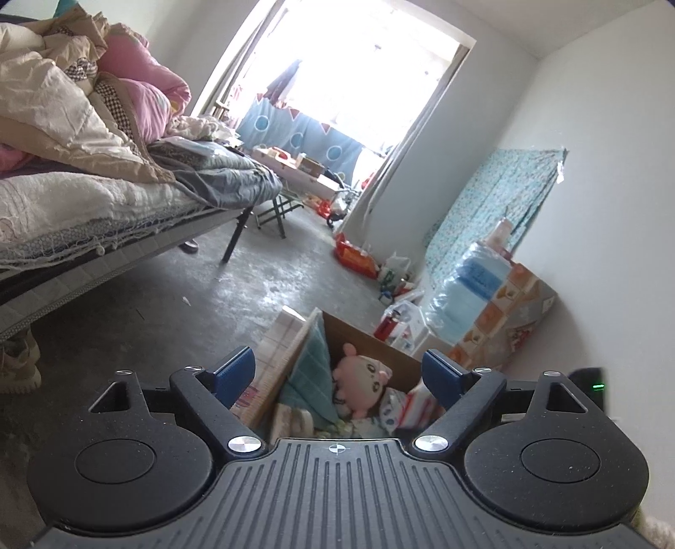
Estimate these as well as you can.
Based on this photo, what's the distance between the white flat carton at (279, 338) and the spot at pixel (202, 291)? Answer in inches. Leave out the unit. 30.9
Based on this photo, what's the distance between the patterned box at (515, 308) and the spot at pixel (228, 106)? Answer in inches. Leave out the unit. 126.7
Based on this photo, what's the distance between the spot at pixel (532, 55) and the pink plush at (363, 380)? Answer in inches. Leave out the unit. 124.0
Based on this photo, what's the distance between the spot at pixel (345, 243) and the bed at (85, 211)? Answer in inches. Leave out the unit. 85.2
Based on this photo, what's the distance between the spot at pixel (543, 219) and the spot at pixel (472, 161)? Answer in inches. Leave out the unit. 53.0
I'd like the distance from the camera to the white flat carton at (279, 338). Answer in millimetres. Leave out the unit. 589
